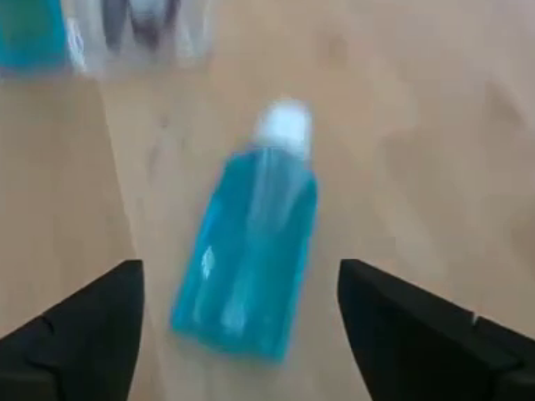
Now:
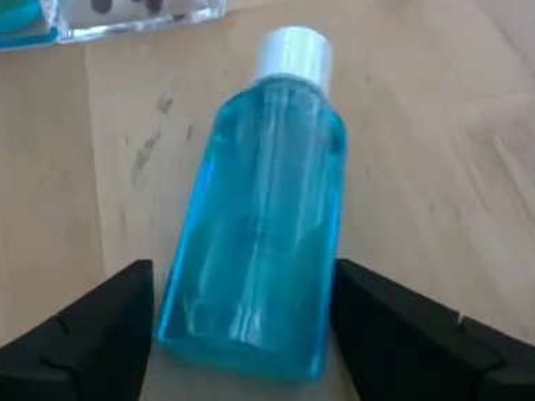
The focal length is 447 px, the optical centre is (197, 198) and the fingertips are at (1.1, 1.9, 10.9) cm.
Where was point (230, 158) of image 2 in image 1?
[230, 204]
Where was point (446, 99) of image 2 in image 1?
[366, 129]
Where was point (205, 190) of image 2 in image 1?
[211, 219]
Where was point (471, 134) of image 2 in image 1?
[382, 154]
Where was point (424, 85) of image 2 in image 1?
[351, 120]
